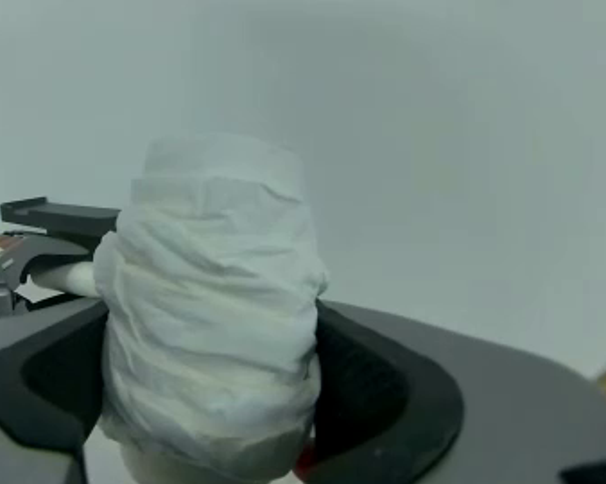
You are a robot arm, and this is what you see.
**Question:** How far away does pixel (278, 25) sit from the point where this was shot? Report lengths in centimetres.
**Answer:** 27.4 centimetres

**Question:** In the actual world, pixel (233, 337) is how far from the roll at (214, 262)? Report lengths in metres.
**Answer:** 0.025 metres

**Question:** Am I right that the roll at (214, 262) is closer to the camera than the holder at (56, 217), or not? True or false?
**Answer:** true

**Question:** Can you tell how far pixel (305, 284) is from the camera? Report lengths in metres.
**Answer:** 0.102 metres

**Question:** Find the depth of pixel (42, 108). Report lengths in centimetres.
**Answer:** 23.6 centimetres

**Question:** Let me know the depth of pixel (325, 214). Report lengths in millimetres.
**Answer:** 349 millimetres

